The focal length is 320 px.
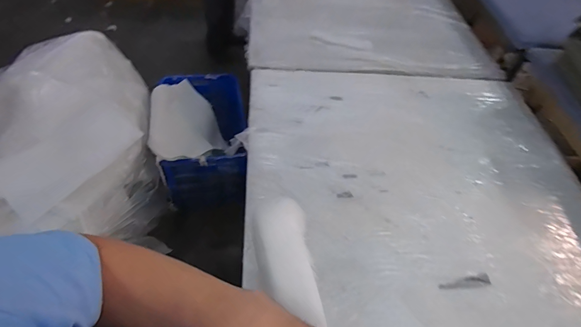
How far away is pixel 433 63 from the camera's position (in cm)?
160.5

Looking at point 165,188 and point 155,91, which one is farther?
point 155,91

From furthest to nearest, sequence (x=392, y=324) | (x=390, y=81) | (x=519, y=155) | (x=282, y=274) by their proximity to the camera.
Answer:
(x=390, y=81)
(x=519, y=155)
(x=392, y=324)
(x=282, y=274)

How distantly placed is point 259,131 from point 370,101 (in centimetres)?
47.8

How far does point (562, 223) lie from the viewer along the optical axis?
1.087 metres

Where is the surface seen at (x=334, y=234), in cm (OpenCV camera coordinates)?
(13.5, 21.9, 98.6)

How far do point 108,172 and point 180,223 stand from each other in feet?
1.871

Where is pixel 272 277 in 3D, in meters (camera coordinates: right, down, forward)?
(-0.026, 0.160, 0.439)

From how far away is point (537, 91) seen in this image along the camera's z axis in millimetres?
1526

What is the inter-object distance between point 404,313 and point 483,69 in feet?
4.253

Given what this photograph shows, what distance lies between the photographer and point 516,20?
2.220 meters

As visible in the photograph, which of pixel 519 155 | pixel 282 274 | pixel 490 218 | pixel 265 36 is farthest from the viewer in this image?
pixel 265 36

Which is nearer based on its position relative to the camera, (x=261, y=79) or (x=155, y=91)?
(x=261, y=79)

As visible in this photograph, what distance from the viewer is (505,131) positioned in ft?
4.414

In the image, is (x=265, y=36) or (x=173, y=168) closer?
(x=173, y=168)

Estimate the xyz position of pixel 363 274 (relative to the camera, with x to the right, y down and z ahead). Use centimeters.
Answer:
(20.3, 31.0, 89.3)

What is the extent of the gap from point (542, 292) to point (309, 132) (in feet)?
2.782

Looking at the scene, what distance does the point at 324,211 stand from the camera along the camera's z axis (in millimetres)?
1026

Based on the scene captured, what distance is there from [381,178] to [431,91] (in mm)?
551

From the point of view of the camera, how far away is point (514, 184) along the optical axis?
118.0cm

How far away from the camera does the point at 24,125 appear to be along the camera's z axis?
1.275 meters

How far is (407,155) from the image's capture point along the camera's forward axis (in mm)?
1199

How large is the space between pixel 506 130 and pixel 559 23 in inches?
51.35
